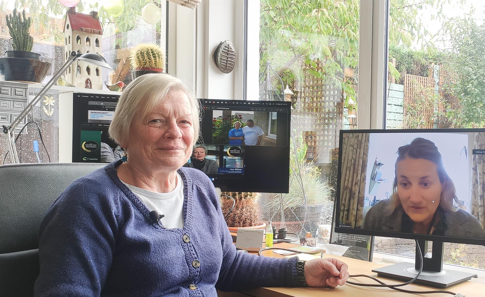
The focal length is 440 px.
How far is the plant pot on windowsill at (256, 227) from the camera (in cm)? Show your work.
Opposite edges: (228, 230), (266, 225)
True size ≈ 17.4 cm
Apparent size = sqrt((266 - 228)^2 + (230 - 225)^2) = 38 px
Distance from the camera = focal length * true size / apparent size = 440 * 17.4 / 38 = 201.5 cm
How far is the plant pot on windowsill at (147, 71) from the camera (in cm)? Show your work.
Opposite edges: (131, 77), (163, 69)
True size ≈ 17.0 cm
Apparent size = sqrt((163 - 131)^2 + (77 - 69)^2) = 33 px
Distance from the camera = focal length * true size / apparent size = 440 * 17.0 / 33 = 226.7 cm
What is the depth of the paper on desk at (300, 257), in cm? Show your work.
Opposite edges: (286, 255), (317, 258)
True size ≈ 11.5 cm
Apparent size = sqrt((317 - 286)^2 + (258 - 255)^2) = 31 px
Distance from the camera = focal length * true size / apparent size = 440 * 11.5 / 31 = 163.2 cm
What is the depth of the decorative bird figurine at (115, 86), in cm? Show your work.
Opposite edges: (108, 89), (126, 85)
True size ≈ 10.4 cm
Apparent size = sqrt((126 - 108)^2 + (89 - 85)^2) = 18 px
Distance from the camera = focal length * true size / apparent size = 440 * 10.4 / 18 = 254.2 cm
